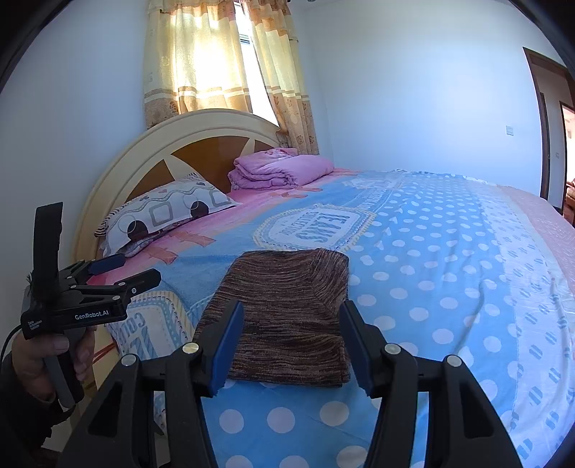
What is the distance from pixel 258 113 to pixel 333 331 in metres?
1.569

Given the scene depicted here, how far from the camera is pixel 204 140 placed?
3.564 feet

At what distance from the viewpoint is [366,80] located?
67.40 inches

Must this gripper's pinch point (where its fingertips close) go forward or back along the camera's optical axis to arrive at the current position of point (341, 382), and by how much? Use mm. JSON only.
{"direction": "forward", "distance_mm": 58}

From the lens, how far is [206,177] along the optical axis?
116.3cm

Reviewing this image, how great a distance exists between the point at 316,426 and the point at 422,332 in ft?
0.580

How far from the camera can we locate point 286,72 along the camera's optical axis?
55.49 inches

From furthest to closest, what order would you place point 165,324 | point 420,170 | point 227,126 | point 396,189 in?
point 420,170, point 227,126, point 396,189, point 165,324

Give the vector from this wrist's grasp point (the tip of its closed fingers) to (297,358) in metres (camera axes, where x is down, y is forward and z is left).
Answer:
(0.086, 0.095, -0.007)

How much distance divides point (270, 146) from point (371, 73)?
4.788ft

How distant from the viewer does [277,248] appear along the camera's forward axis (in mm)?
516

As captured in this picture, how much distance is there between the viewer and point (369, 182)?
103.8 centimetres

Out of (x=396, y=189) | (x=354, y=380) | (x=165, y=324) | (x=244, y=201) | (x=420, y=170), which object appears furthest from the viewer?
(x=420, y=170)

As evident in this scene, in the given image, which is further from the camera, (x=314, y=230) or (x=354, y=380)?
(x=314, y=230)

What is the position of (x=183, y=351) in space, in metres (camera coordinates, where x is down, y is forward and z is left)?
(0.040, 0.071, 0.041)

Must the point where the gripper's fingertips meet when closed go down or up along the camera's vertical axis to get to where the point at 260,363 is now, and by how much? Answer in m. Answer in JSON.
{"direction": "down", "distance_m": 0.094}

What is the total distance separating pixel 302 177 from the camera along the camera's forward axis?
1123 mm

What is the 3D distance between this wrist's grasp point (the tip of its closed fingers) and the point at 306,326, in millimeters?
143

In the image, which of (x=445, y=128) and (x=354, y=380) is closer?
(x=354, y=380)

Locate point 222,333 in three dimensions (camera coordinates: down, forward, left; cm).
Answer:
(3.6, 8.5, 2.9)

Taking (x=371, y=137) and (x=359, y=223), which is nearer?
(x=359, y=223)

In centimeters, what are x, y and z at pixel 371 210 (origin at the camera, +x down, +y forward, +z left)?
(-11.7, 64.8, -25.4)

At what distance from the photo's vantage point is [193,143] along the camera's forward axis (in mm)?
1041

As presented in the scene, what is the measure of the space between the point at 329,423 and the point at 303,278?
0.700 feet

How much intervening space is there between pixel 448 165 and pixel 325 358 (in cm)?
228.3

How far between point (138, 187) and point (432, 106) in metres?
2.456

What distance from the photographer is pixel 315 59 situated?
1.847 m
